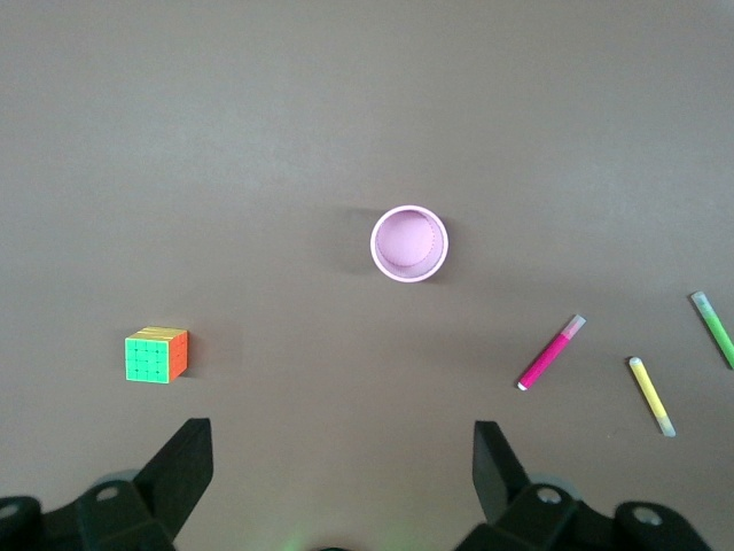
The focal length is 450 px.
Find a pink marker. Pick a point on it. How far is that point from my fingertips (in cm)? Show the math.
Where the fingertips would meet: pixel (342, 448), depth: about 16.4 cm
Pink marker: pixel (562, 339), depth: about 62.6 cm
Ahead = object depth - fingertip depth = 62.6 - 16.4 = 46.2 cm
Right of the fingertips: about 28.2 cm
Down from the fingertips: about 2.1 cm
Total distance = sqrt(ahead^2 + right^2 + down^2) = sqrt(46.2^2 + 28.2^2 + 2.1^2) = 54.2 cm
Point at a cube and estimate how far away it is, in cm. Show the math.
Pixel: (156, 350)
Opposite edges: (156, 327), (156, 382)
Apparent span = 382 - 327 = 55 px
Actual span: about 7.8 cm
Distance = focal length * actual span / apparent span = 450 * 7.8 / 55 = 63.8 cm
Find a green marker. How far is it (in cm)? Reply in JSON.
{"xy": [702, 303], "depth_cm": 61.0}
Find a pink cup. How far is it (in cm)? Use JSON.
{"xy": [408, 243], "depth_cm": 61.3}
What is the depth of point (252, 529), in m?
0.699
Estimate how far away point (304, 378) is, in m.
0.655
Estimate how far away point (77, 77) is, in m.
0.597
